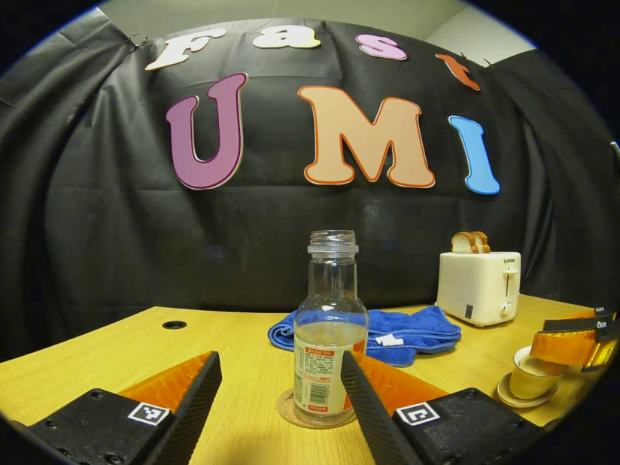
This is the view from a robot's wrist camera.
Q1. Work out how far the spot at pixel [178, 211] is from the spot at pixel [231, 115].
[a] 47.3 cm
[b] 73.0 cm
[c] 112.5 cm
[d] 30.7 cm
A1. [d]

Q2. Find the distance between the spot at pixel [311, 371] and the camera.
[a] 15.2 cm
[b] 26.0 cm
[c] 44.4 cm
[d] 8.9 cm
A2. [a]

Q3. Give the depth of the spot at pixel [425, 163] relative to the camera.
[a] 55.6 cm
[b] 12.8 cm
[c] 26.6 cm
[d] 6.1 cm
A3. [a]

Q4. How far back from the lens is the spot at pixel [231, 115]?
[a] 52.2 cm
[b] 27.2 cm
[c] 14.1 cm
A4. [a]

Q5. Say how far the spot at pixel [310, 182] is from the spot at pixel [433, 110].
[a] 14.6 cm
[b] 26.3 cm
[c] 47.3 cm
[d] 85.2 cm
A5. [c]

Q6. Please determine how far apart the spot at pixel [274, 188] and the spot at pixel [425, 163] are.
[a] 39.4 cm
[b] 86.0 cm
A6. [a]

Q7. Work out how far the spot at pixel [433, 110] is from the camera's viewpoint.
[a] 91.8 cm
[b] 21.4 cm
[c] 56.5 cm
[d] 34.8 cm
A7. [c]

